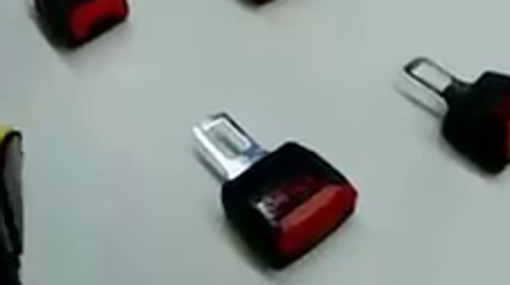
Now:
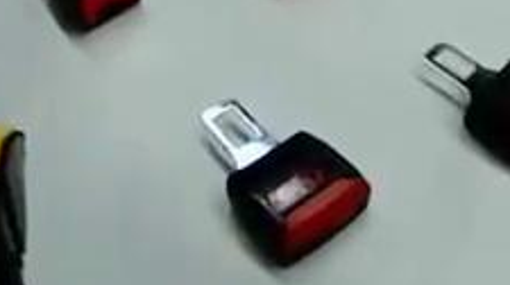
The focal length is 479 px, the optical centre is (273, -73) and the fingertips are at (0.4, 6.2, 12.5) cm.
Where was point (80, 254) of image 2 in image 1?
[78, 262]
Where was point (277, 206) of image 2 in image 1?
[272, 212]
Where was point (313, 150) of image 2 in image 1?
[303, 159]
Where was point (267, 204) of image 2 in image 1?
[262, 209]
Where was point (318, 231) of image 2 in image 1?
[309, 235]
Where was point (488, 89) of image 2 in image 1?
[464, 100]
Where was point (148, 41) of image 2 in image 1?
[136, 57]
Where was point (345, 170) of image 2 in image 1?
[333, 177]
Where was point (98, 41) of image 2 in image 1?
[86, 57]
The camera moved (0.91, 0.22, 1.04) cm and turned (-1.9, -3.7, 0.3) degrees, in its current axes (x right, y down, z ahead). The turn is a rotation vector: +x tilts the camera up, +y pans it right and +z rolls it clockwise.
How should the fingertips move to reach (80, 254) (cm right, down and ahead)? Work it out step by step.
Same point in image 1: (78, 262)
Lens distortion: large, but it mostly cancels out here
Without the rotation = (78, 262) rotated by (1.9, 3.7, -0.3) degrees = (119, 232)
Shift in x = 119 - 80 = 39 px
Pixels from centre = 119 - 273 = -154 px
Depth = (focal length * move right - pixels from centre * move ahead) / shift = (479 * 0.91 - (-154) * 1.04) / 39 = (435.89 - (-160.16)) / 39 = 596.05 / 39 = 15.3 cm
Right of the camera ~ -8.1 cm
Down from the camera ~ 13.7 cm
Offset = (right, down, depth) - fingertips = (-8.1, 13.7, 15.3) - (0.4, 6.2, 12.5) = (-8.5, 7.5, 2.8) cm
Between the fingers? no
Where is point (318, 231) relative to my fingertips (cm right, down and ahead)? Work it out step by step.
Same point in image 1: (309, 235)
Lens distortion: large, but it mostly cancels out here
Without the rotation = (309, 235) rotated by (1.9, 3.7, -0.3) degrees = (341, 215)
Shift in x = 341 - 318 = 23 px
Pixels from centre = 341 - 273 = 68 px
Depth = (focal length * move right - pixels from centre * move ahead) / shift = (479 * 0.91 - 68 * 1.04) / 23 = (435.89 - 70.72) / 23 = 365.17 / 23 = 15.9 cm
Right of the camera ~ 1.7 cm
Down from the camera ~ 11.9 cm
Offset = (right, down, depth) - fingertips = (1.7, 11.9, 15.9) - (0.4, 6.2, 12.5) = (1.3, 5.7, 3.4) cm
Between the fingers? no
